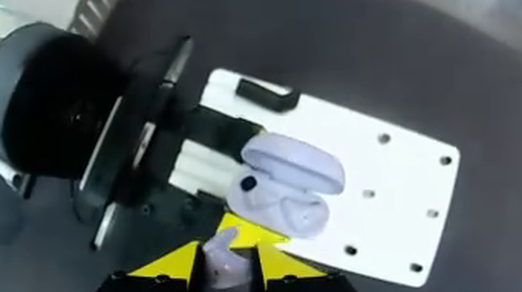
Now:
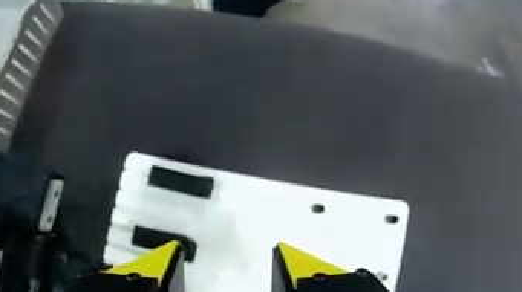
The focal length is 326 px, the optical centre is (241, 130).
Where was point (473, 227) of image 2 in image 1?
[512, 188]
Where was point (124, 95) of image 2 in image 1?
[212, 19]
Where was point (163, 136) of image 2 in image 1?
[246, 57]
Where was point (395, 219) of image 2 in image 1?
[449, 161]
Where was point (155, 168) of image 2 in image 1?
[242, 81]
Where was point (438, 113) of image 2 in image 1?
[488, 79]
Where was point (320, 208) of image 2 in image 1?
[386, 138]
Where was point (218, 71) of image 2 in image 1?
[301, 9]
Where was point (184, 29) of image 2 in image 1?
out of view
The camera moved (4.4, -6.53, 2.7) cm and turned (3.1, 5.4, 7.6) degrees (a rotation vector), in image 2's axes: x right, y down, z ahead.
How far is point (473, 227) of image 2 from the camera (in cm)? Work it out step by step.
In image 1: (512, 188)
Lens distortion: too large to triangulate
Depth ≈ 28.7 cm
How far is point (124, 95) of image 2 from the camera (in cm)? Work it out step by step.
In image 1: (212, 19)
Lens distortion: too large to triangulate
Depth ≈ 34.3 cm
